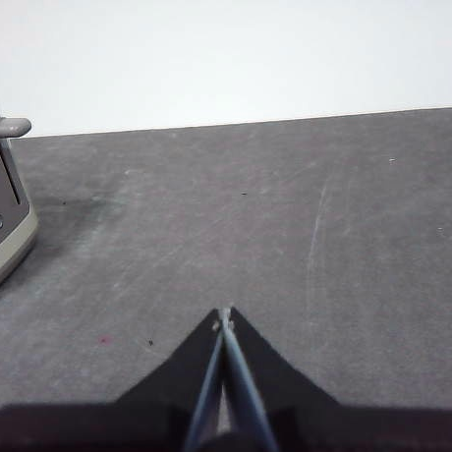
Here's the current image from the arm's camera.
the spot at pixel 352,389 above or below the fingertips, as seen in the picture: below
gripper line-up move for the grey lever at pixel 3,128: 18.3 cm left, 2.1 cm up
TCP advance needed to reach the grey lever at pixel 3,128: 27.3 cm
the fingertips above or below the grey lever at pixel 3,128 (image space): below
